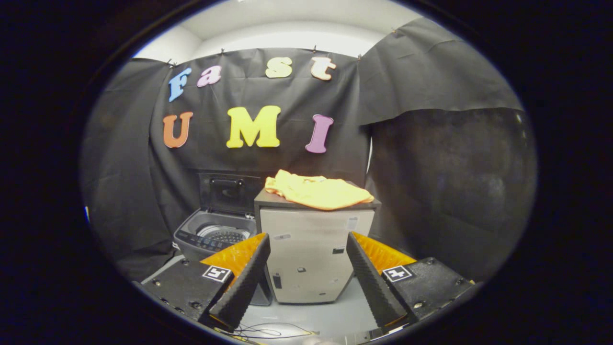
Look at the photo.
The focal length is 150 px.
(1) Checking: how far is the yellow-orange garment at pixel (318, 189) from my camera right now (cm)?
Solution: Its depth is about 49.2 centimeters.
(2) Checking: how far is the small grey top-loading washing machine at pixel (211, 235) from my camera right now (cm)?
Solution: Its depth is about 61.4 centimeters.
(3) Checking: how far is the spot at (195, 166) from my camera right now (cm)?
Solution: Its depth is about 91.8 centimeters.
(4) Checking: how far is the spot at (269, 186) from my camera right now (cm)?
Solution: Its depth is about 49.4 centimeters.
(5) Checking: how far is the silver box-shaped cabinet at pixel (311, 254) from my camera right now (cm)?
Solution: Its depth is about 46.9 centimeters.
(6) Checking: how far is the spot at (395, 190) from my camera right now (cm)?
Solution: Its depth is about 74.7 centimeters.
